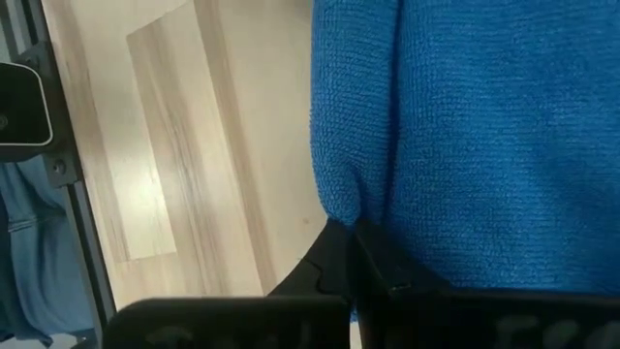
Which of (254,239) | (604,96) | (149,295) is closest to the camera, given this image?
(604,96)

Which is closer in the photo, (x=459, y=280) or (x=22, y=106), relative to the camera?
(x=459, y=280)

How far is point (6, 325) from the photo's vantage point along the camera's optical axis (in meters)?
0.43

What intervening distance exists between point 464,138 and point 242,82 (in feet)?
0.29

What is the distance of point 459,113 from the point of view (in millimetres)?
93

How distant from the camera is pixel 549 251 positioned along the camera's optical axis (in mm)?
90

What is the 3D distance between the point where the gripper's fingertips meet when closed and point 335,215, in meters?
0.01

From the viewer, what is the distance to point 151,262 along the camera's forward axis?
0.525 feet

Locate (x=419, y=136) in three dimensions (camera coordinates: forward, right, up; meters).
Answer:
(0.097, 0.033, 0.012)

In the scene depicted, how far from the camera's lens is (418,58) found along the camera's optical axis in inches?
3.74

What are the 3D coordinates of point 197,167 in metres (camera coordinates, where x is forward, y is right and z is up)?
(0.145, -0.053, 0.004)

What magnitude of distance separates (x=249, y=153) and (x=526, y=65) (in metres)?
0.10

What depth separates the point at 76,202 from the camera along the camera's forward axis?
17.7cm

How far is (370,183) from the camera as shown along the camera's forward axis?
0.324ft

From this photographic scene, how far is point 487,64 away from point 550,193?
0.04m

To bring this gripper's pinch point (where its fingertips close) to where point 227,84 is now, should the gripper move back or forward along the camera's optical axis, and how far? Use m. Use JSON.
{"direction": "forward", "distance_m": 0.026}

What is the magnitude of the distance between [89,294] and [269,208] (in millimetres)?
132

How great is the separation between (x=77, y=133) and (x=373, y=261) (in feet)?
0.59

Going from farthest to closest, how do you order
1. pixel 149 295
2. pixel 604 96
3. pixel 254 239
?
pixel 149 295
pixel 254 239
pixel 604 96

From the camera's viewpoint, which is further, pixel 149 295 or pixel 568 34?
pixel 149 295

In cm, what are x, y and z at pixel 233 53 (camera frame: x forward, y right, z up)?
(13.3, -3.3, 5.2)

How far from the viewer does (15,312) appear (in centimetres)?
42.8

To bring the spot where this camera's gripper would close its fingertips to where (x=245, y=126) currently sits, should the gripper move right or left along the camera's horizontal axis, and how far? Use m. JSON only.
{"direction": "left", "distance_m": 0.039}

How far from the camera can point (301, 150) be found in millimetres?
125

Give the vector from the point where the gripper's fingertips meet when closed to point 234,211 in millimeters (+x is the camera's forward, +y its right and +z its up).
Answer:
(30, -45, 3)

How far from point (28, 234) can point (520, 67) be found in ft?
1.82
